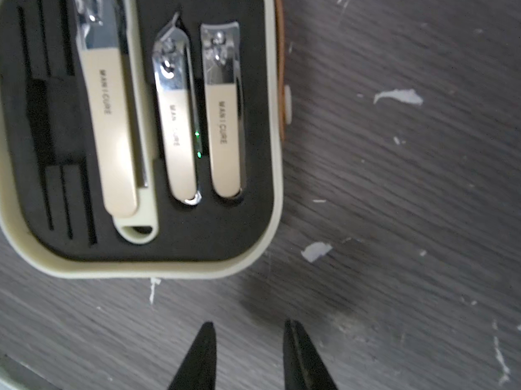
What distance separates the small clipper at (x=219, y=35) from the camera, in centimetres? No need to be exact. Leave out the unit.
9
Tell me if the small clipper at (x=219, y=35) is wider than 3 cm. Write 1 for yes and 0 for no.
0
